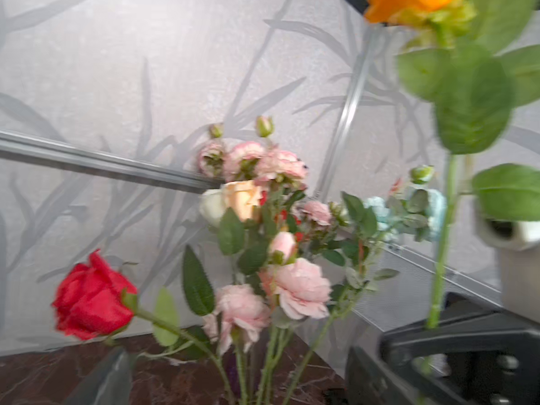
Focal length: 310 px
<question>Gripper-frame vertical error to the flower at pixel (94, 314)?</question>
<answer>Down 8.3cm</answer>
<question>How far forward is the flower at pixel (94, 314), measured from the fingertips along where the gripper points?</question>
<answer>9.6cm</answer>
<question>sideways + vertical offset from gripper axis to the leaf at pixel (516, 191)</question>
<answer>Right 16.0cm and up 0.9cm</answer>
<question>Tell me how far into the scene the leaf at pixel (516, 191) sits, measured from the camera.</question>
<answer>17.3cm</answer>
